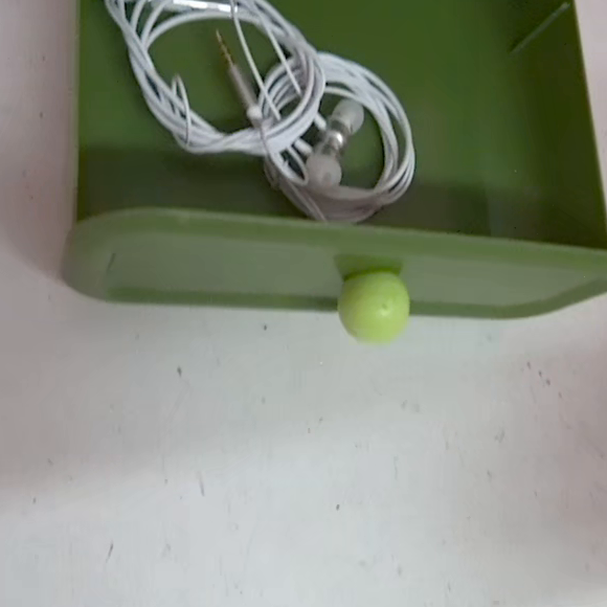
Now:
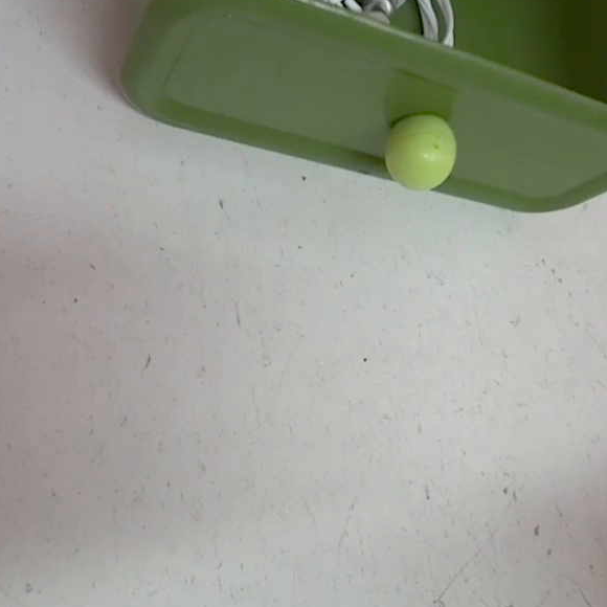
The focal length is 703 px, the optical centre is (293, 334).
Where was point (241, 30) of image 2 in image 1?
[161, 248]
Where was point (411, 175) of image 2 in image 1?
[366, 331]
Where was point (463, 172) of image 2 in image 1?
[428, 302]
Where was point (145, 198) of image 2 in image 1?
[101, 380]
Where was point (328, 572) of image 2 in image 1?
out of view
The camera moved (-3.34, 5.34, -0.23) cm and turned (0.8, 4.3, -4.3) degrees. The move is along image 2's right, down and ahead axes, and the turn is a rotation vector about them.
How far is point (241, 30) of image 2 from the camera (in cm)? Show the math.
Match in image 1: (161, 248)
Lens distortion: small, but non-square pixels can throw off triangulation
Depth by eye ~ 18.6 cm
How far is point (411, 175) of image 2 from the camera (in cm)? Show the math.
Match in image 1: (366, 331)
Lens distortion: small, but non-square pixels can throw off triangulation
Depth by eye ~ 23.5 cm
